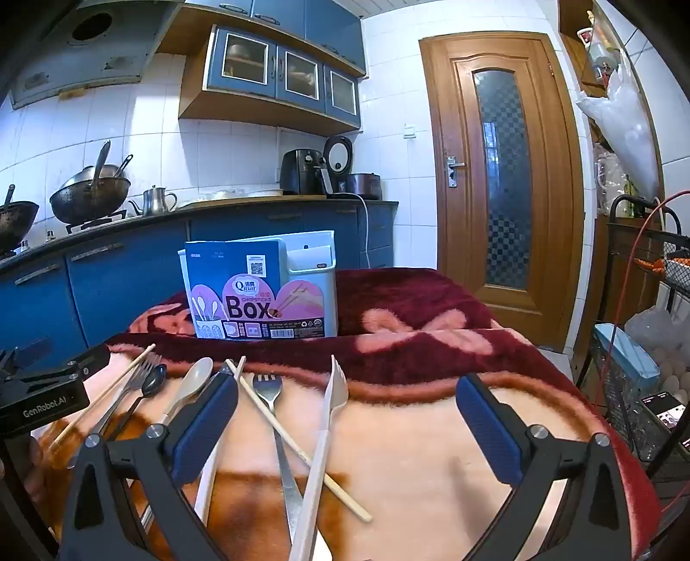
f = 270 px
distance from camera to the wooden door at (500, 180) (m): 1.123
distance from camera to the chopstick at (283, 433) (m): 0.147
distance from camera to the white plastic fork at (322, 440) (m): 0.142
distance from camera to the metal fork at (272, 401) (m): 0.176
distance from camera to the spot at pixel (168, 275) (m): 0.609
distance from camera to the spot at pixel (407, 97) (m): 1.250
